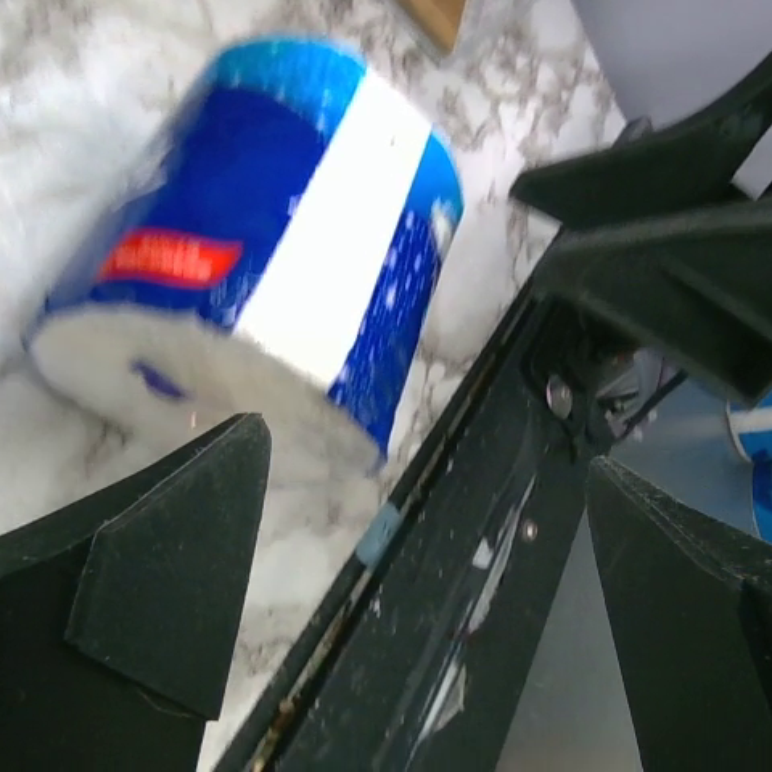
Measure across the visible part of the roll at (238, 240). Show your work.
Physical span: about 9.4 cm
Endpoints: (127, 180), (418, 339)
Span in pixels = sqrt((418 - 127)^2 + (339 - 180)^2) = 332 px
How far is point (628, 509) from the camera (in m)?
0.116
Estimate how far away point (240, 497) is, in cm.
13.0
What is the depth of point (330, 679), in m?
0.269
